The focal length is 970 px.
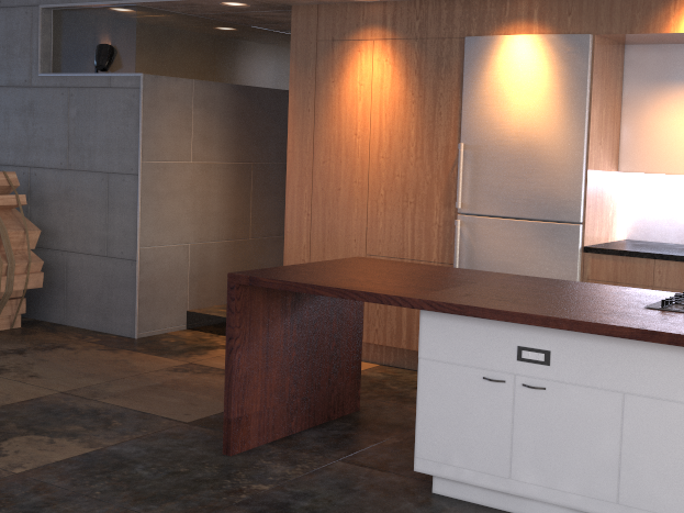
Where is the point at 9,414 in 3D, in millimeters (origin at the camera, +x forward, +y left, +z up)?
(6000, 1911, -912)

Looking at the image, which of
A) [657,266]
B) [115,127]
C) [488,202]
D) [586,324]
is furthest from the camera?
[115,127]

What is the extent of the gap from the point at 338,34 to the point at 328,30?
0.10 meters

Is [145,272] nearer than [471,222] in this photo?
No

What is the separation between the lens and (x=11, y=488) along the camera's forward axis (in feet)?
15.7

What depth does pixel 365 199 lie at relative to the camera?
290 inches

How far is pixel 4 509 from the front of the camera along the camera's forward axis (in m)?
4.53

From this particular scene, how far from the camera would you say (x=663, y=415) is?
3920 millimetres

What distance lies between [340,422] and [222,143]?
12.0 ft

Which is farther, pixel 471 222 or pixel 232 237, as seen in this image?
pixel 232 237

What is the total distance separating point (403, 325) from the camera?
23.7 feet

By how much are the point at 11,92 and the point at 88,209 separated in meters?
1.41

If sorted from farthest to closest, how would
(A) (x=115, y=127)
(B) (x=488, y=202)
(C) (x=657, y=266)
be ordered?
(A) (x=115, y=127)
(B) (x=488, y=202)
(C) (x=657, y=266)

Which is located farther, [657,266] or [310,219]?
[310,219]

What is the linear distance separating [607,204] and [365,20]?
7.48ft

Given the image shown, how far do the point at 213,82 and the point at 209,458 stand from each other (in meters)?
4.28

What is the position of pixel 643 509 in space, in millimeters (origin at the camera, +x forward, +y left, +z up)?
(4005, -1265, -1063)

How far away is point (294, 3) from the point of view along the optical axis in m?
7.54

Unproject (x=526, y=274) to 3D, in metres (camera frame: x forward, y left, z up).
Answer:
(6.51, -1.25, -0.12)

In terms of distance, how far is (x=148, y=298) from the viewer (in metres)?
8.30

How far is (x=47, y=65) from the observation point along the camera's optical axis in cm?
878

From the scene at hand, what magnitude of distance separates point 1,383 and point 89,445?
1.56 metres

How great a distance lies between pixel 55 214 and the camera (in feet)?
28.7
